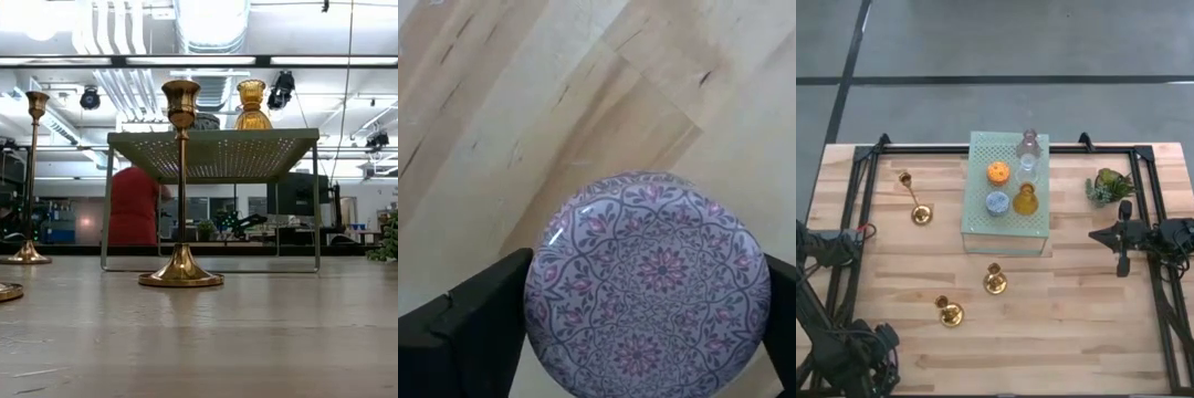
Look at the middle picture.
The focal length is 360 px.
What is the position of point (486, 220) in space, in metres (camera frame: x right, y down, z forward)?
(-0.041, 0.008, 0.135)

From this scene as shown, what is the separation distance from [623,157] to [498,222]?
0.173ft

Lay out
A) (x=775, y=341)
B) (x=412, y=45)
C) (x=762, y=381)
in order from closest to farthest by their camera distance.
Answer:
(x=775, y=341)
(x=412, y=45)
(x=762, y=381)

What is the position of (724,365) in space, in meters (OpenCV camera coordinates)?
(0.035, 0.046, 0.097)

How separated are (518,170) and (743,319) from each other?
0.288 ft

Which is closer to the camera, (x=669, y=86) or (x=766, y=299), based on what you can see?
(x=766, y=299)

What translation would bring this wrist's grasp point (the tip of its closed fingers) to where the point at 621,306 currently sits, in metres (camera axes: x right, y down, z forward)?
(-0.007, 0.010, -0.012)

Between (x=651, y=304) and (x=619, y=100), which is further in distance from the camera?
(x=619, y=100)

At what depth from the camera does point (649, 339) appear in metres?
0.098

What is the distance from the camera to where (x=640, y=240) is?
97mm

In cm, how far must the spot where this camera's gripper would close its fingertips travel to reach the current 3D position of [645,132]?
4.8

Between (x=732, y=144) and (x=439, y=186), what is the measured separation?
10.8 cm

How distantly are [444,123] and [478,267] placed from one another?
0.183 feet

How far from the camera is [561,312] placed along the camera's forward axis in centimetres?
9.7

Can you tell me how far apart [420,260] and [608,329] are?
8.3 cm

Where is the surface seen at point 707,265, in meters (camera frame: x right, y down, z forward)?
(0.030, 0.018, 0.096)

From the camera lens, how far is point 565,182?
13.2cm

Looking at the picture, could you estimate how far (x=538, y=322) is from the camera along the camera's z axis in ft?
0.317

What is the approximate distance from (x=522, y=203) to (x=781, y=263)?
0.289 feet

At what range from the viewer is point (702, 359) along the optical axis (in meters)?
0.097

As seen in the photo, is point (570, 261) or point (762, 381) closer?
point (570, 261)

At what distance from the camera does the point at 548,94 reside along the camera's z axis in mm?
123

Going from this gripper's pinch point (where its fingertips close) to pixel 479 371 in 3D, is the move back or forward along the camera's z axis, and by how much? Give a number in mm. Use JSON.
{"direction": "back", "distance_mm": 37}

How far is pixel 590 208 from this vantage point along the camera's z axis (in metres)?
0.097

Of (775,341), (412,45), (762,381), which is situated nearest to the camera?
(775,341)

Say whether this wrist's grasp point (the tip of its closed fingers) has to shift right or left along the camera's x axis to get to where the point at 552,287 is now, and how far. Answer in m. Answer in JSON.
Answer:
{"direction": "left", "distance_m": 0.026}

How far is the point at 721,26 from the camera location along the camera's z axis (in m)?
0.119
